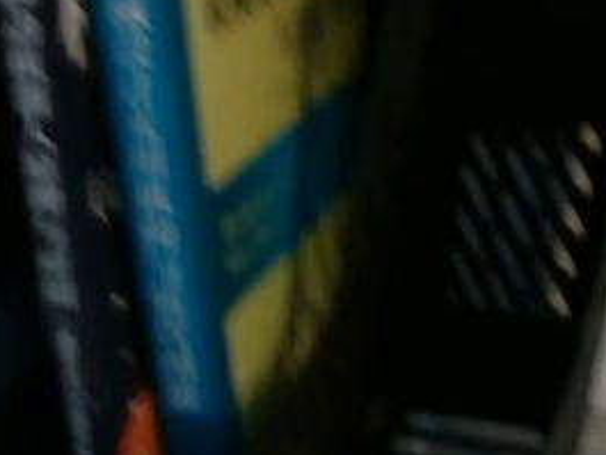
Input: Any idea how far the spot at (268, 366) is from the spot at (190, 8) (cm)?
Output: Around 13.4 cm, point to point.
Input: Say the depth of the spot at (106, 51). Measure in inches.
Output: The depth is 15.8 in.
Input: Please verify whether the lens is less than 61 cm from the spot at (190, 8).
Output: Yes
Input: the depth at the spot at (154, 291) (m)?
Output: It's roughly 0.424 m from the lens.
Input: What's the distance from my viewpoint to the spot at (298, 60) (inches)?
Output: It's 19.9 in away.
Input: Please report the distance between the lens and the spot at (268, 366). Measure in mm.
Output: That's 483 mm.
